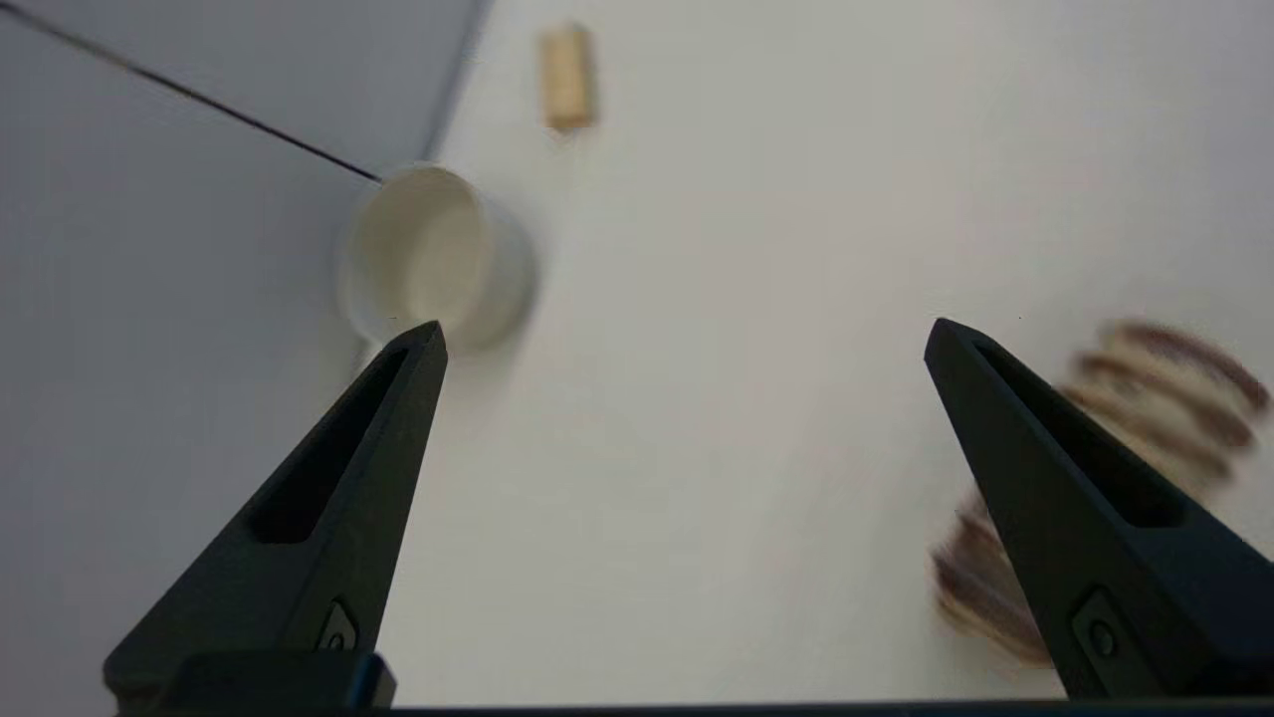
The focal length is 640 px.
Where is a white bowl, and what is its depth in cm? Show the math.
Position in the image: (435, 252)
Edges: (359, 211), (502, 334)
Size in pixels = sqrt((502 - 359)^2 + (334 - 211)^2) = 189 px
True size: about 11.5 cm
Distance = focal length * true size / size in pixels = 640 * 11.5 / 189 = 38.9 cm
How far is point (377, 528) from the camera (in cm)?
8.7
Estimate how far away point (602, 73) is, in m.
0.400
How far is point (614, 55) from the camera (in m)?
0.398
